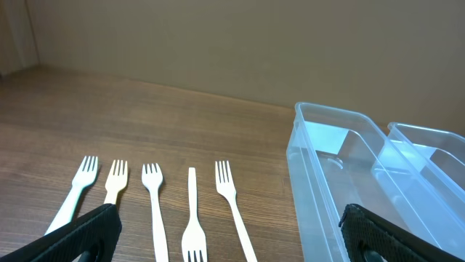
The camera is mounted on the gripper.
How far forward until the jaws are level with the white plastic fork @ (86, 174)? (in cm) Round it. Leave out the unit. 19
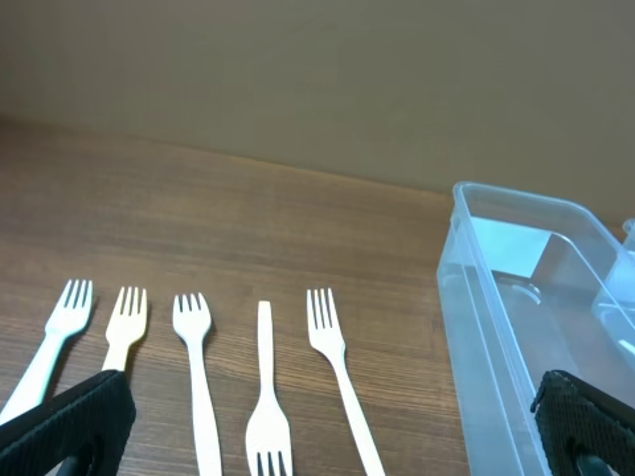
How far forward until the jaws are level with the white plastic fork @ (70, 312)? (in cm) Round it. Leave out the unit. 19
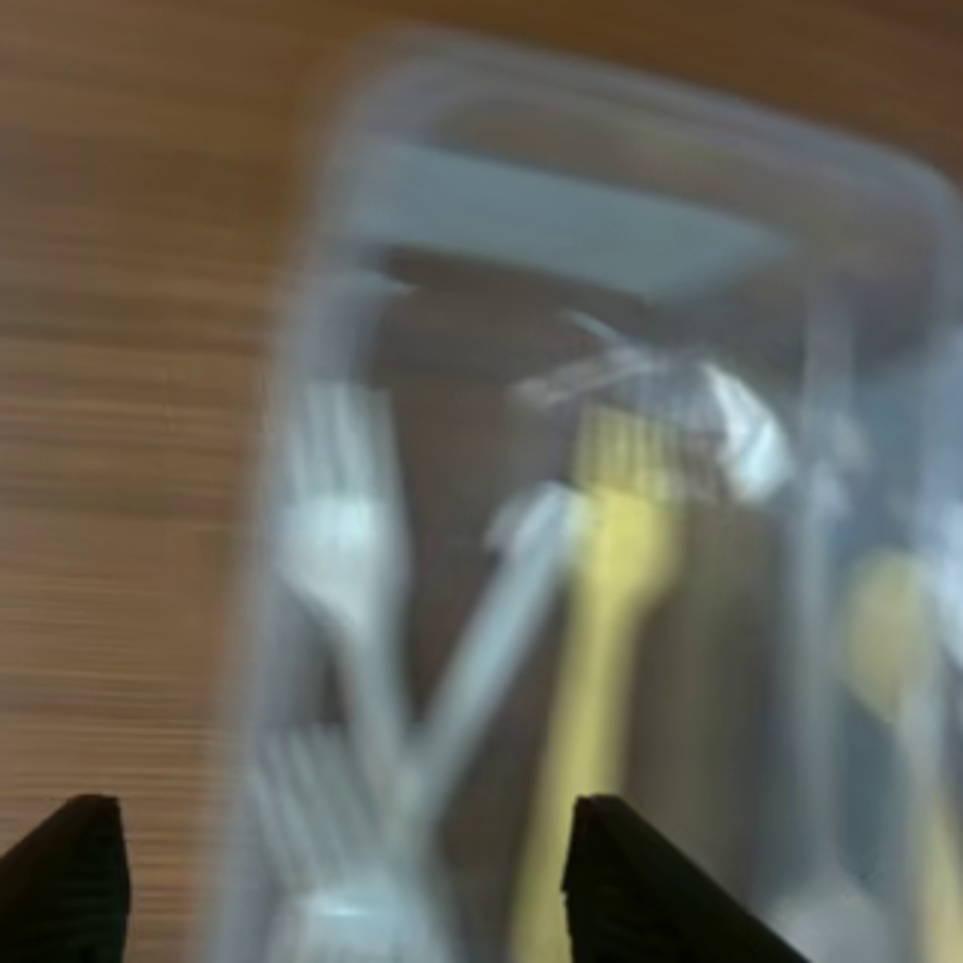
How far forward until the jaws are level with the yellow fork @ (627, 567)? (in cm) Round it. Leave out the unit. 18
